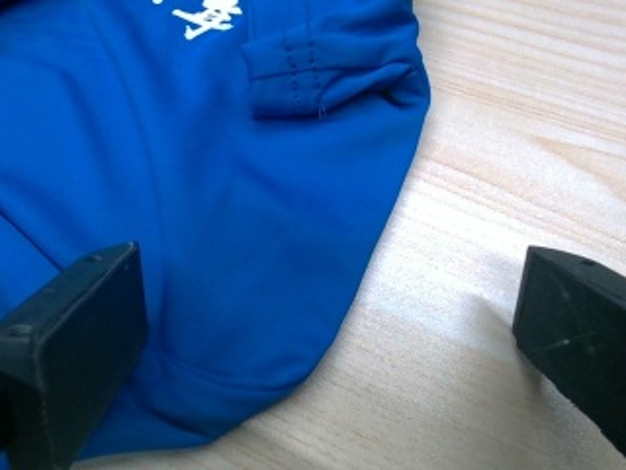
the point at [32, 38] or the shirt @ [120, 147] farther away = the point at [32, 38]
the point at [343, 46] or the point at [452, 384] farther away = the point at [343, 46]
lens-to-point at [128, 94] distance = 12.0 cm
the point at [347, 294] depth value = 10.1 cm
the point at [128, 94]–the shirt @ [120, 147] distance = 2.2 cm
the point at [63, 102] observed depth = 11.7 cm
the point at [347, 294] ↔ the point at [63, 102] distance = 9.6 cm
